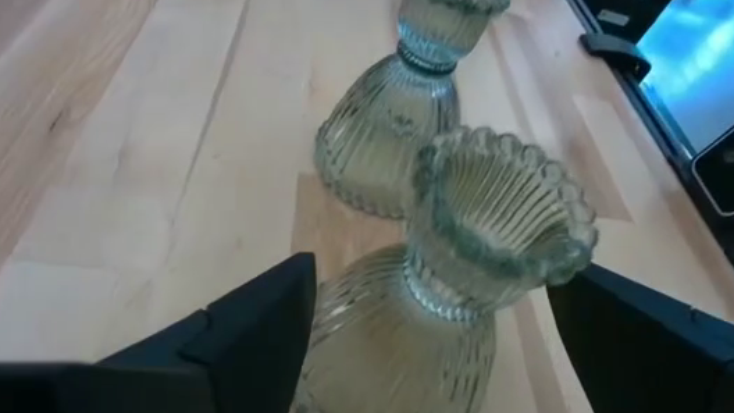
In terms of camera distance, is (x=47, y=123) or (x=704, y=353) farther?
(x=47, y=123)

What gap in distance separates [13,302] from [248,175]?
89 mm

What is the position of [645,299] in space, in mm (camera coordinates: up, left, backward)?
(-16, -49, -76)

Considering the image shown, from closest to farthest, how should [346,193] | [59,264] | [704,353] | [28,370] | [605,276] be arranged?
[28,370] → [704,353] → [605,276] → [59,264] → [346,193]

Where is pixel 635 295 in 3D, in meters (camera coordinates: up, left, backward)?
(-0.016, -0.048, -0.078)

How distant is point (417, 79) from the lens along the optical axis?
0.577ft

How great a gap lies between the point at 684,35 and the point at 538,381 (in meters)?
3.70

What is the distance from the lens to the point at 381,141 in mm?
185

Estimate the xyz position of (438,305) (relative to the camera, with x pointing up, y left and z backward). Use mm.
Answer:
(-23, -17, -104)

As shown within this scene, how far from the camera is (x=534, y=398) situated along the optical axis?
0.16 meters

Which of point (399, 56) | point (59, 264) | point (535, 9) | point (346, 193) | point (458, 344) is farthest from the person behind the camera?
point (535, 9)

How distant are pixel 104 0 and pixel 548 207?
0.26 metres

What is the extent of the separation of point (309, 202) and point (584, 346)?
0.13 metres

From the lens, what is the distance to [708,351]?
2.31 inches

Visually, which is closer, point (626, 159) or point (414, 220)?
point (414, 220)

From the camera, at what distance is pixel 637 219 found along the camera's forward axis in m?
0.24

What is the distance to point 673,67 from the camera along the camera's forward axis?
2526 mm

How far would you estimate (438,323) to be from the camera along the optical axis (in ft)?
0.36

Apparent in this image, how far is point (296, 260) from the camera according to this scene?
0.10 meters

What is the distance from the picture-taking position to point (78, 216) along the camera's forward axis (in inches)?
6.57

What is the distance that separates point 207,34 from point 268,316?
22.0 centimetres

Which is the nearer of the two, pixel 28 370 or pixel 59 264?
pixel 28 370

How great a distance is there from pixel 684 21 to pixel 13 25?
4.01 meters
